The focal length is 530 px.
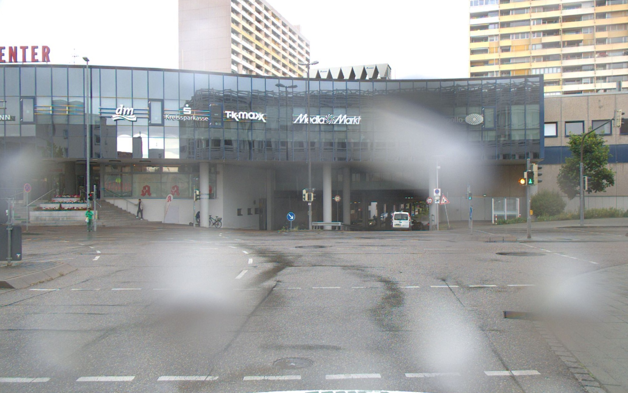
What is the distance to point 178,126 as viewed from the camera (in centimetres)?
4340

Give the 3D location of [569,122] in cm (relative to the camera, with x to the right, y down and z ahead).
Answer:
(2509, -698, 5202)

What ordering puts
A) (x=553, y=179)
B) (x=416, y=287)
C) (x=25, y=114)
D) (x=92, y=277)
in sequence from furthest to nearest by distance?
(x=553, y=179) > (x=25, y=114) > (x=92, y=277) > (x=416, y=287)

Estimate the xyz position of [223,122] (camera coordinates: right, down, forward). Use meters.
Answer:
(-7.61, -5.93, 44.60)

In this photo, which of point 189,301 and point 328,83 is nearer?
point 189,301

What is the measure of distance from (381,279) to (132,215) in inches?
1593

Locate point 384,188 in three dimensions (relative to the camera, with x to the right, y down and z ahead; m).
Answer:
(7.55, -0.84, 57.08)

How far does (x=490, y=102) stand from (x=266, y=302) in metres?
43.0

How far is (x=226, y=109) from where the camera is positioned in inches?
1856

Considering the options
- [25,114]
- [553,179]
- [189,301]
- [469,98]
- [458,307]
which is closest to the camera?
[458,307]

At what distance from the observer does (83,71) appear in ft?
137

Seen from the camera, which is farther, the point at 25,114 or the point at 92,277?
the point at 25,114

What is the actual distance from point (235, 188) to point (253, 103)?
32.2ft

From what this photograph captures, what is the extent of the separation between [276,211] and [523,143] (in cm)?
2895

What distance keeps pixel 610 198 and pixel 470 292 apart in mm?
49349

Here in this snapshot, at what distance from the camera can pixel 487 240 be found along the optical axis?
21.7m

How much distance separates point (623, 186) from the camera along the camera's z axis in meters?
50.4

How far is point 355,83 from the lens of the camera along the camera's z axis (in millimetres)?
47316

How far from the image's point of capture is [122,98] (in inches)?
1669

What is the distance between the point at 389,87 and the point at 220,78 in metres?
14.8

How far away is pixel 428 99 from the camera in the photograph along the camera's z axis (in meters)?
47.4

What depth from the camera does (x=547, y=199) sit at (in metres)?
45.7
